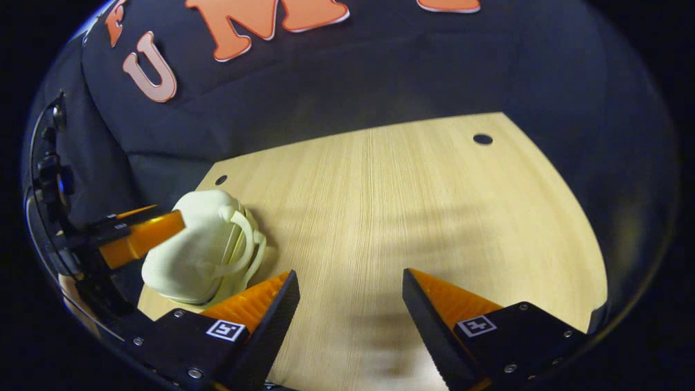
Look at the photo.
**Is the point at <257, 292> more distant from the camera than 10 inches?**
No.

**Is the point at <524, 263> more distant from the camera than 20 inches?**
No.

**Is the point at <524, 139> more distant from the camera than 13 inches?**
Yes.

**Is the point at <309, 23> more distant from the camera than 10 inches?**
Yes.

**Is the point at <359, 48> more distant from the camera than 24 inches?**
No.

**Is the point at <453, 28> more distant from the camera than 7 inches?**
Yes.

